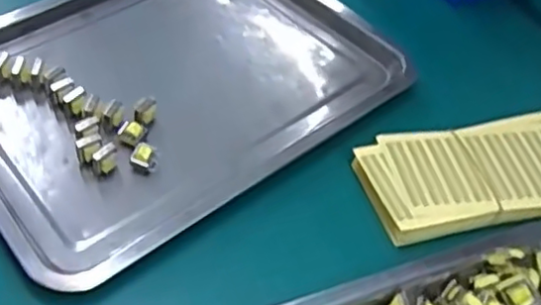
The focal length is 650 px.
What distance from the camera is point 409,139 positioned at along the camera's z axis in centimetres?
53.1

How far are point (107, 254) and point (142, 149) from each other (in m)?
0.088

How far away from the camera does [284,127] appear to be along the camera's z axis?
552 mm

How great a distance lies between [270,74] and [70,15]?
0.655 ft

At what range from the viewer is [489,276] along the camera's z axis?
1.537ft

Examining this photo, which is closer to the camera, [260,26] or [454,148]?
[454,148]

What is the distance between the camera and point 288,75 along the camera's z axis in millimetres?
591

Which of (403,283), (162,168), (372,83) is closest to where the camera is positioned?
(403,283)

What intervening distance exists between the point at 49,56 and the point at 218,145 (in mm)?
184

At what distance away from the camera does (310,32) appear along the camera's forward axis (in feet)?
2.093

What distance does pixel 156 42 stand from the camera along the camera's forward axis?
60.6 centimetres

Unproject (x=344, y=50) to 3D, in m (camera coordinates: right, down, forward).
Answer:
(0.066, -0.095, 0.618)

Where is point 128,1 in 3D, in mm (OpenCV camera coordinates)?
(-140, -150, 622)

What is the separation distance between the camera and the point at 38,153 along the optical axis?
495mm

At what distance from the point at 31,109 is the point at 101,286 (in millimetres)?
192

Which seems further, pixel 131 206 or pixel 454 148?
pixel 454 148

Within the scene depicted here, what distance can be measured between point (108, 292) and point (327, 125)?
0.216 metres

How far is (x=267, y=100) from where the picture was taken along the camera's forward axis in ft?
1.868

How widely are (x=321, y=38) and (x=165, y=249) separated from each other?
0.280 metres

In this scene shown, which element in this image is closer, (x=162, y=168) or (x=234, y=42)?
(x=162, y=168)

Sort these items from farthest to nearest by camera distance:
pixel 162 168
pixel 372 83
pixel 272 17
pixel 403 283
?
pixel 272 17
pixel 372 83
pixel 162 168
pixel 403 283

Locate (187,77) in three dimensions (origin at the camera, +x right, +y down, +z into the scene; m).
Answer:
(-0.076, -0.069, 0.591)

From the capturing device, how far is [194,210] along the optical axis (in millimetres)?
467
